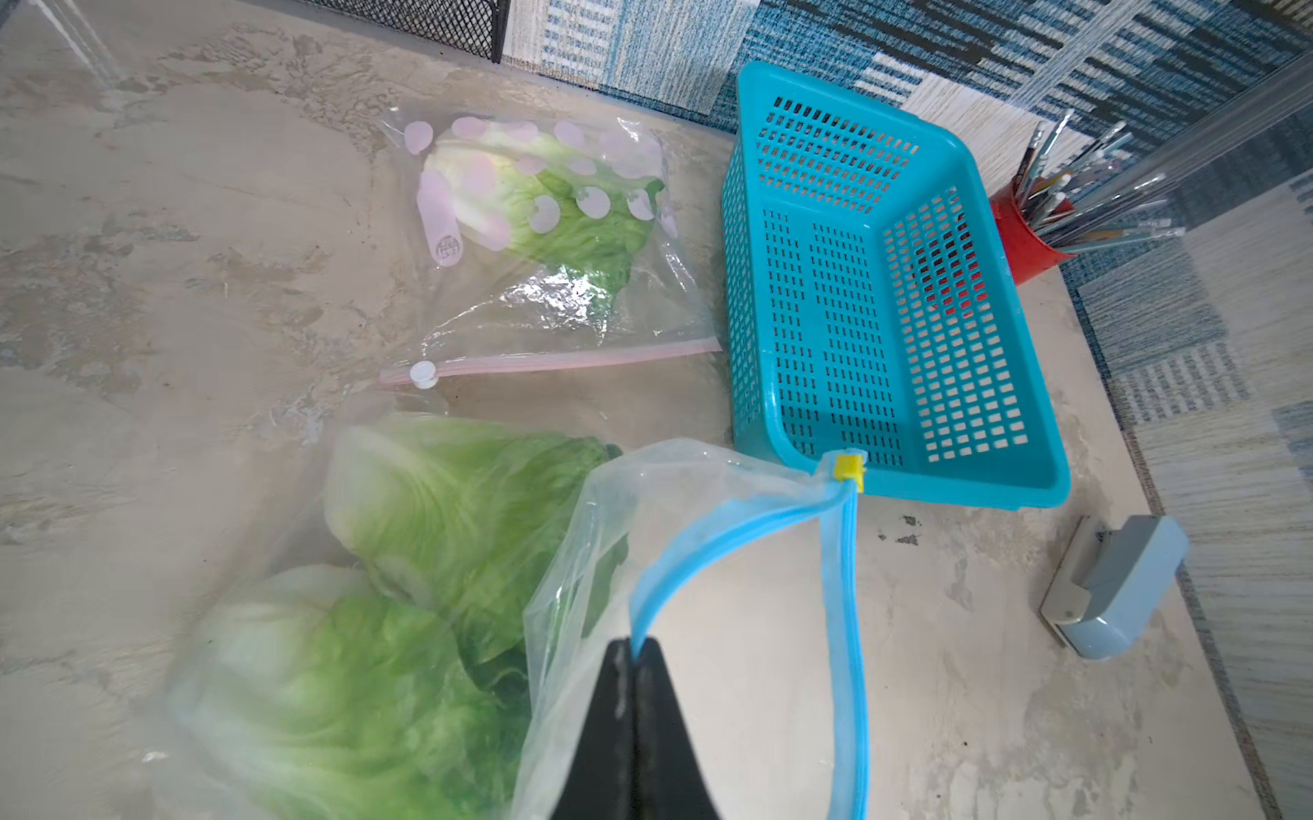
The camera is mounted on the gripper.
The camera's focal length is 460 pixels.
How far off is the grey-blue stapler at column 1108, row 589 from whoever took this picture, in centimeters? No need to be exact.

about 40 cm

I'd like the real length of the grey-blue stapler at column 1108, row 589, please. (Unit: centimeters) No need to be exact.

about 14 cm

